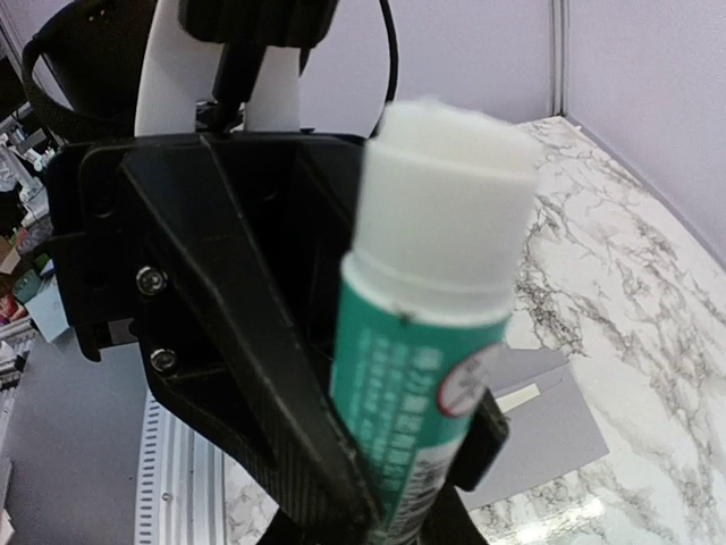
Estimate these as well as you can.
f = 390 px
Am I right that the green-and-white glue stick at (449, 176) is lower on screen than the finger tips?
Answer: no
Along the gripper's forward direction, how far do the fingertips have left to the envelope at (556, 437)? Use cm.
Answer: 16.0 centimeters
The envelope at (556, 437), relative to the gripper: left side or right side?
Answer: right
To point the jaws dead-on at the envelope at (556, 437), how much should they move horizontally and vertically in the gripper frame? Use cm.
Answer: right: 20.0 centimeters and down: 20.5 centimeters
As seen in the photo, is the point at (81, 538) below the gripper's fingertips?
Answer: yes
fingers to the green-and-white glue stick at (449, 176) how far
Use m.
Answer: 0.086 meters
